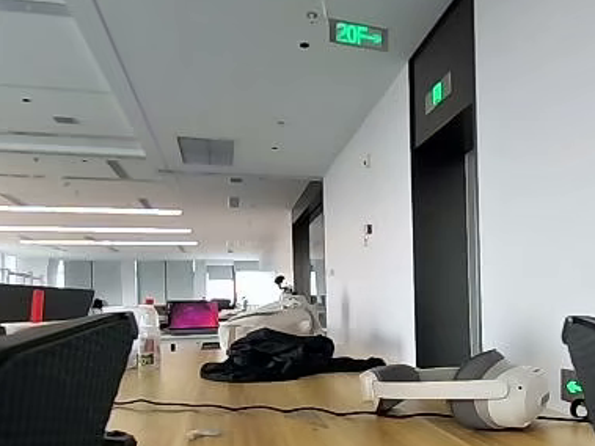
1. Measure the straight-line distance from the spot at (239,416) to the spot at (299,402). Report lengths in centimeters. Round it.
Approx. 13 centimeters
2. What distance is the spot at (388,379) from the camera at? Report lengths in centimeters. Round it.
Approx. 73 centimeters
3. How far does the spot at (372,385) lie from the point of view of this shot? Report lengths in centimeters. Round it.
Approx. 72 centimeters
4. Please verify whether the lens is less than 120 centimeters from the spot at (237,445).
Yep
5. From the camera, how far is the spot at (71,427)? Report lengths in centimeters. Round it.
Approx. 7 centimeters
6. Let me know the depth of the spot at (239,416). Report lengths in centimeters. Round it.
Approx. 80 centimeters
